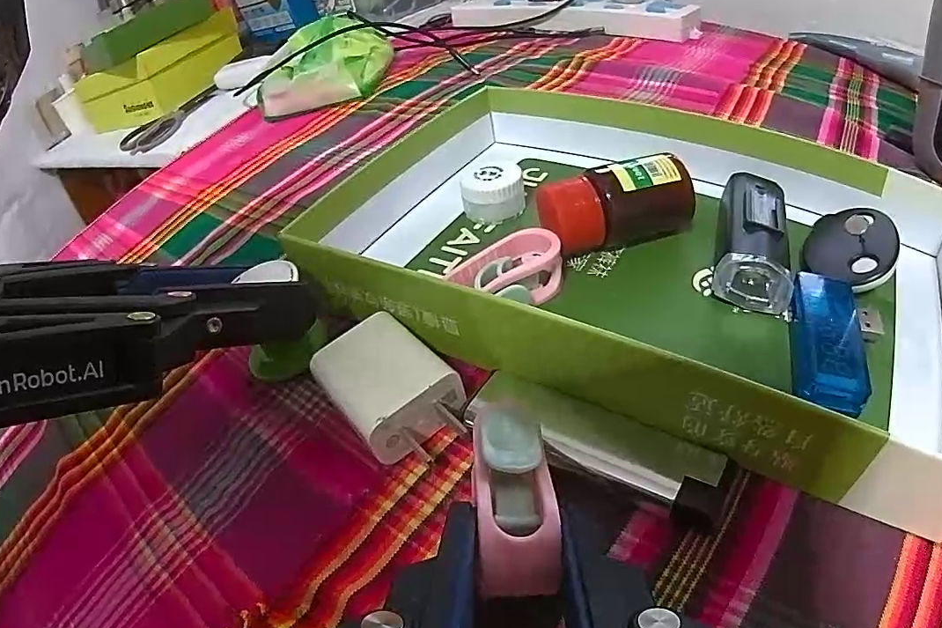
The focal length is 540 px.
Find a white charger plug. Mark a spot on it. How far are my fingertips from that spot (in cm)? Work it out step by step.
Where the fingertips would meet: pixel (515, 534), depth ≈ 12.9 cm
White charger plug: pixel (388, 387), depth ≈ 15.0 cm
Ahead = object depth - fingertip depth = 15.0 - 12.9 = 2.1 cm
Right of the fingertips ≈ -3.6 cm
Down from the fingertips ≈ -3.6 cm
Straight-line distance = √(ahead² + right² + down²) = √(2.1² + (-3.6)² + (-3.6)²) = 5.5 cm
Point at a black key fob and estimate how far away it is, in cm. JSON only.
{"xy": [850, 251], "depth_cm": 16.7}
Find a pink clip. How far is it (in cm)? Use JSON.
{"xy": [518, 528], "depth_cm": 11.5}
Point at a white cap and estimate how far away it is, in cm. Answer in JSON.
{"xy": [489, 194], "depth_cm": 21.2}
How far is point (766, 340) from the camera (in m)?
0.17
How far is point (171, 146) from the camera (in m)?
0.42
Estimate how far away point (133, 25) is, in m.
0.39
